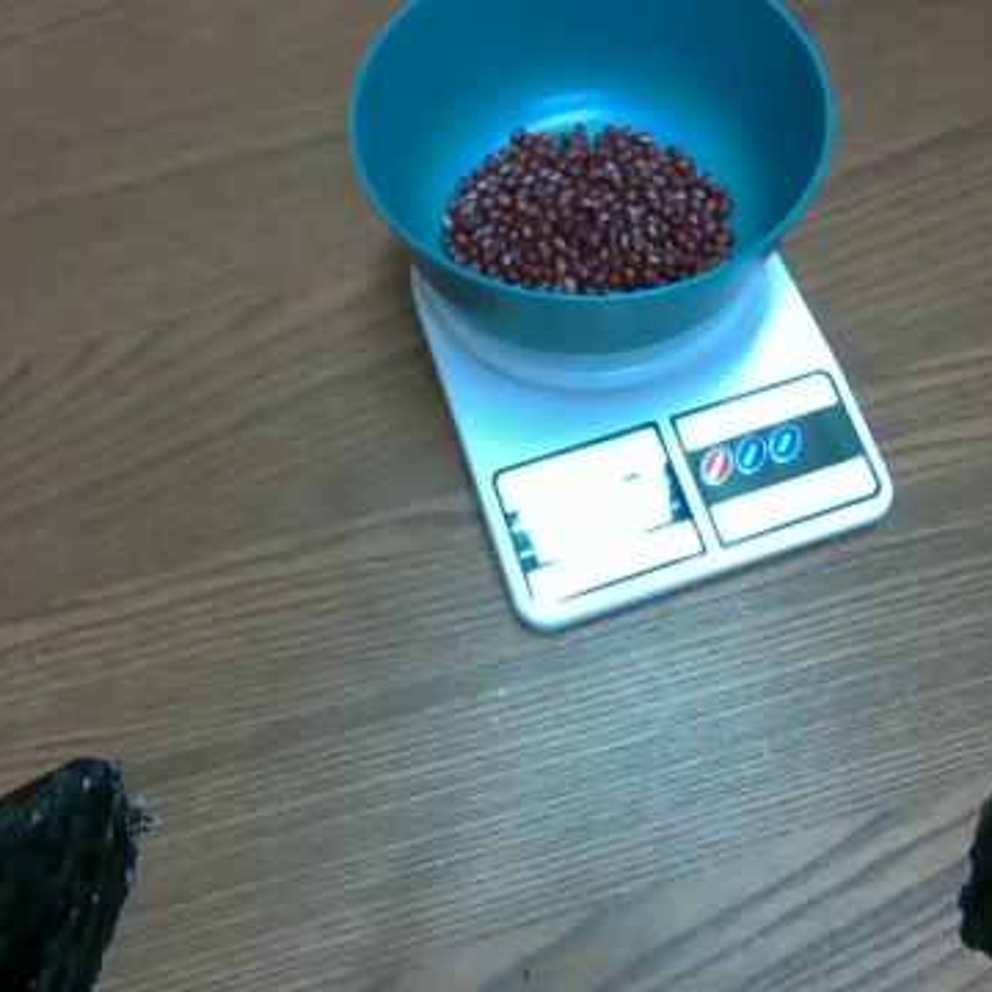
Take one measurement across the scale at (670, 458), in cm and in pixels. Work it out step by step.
True span ≈ 15.1 cm
Opposite edges: (466, 456), (822, 338)
Span in the image = √((822 - 466)² + (456 - 338)²) = 375 px
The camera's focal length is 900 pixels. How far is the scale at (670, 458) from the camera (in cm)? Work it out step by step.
Depth = focal length × true span / span in the image = 900 × 15.1 / 375 = 36.2 cm
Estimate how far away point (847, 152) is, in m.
0.43
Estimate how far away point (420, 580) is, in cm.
34.8
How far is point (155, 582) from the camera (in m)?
0.35
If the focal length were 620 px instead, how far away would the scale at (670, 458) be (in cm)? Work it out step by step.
Depth = focal length × true span / span in the image = 620 × 15.1 / 375 = 25.0 cm
